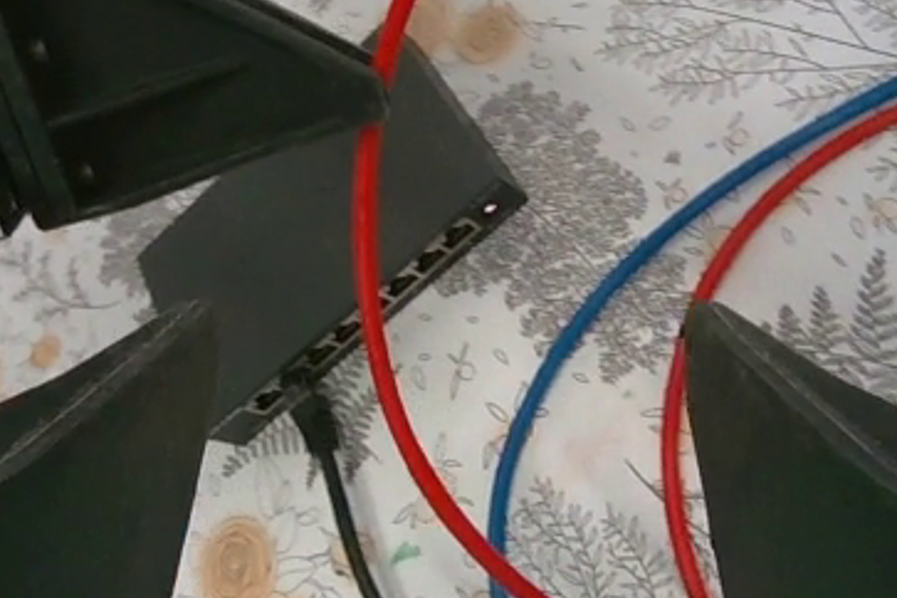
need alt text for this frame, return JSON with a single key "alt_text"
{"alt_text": "A dark box with a row of ports and a black cable plugged in, with red and blue cables on a plant-patterned surface and dark gripper parts at the edges."}
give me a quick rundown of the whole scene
A dark box with a row of network-style ports sits on a pale surface printed with leaves and flowers, and a black cable is plugged into it. A red cable passes over the box, and blue and red cables curve across the right side. Dark gripper parts show at the left and right edges.
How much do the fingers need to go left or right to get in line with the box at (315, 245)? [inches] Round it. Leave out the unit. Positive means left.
+2
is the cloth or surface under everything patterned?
Yes, with plant drawings.
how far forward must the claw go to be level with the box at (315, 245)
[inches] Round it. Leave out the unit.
6
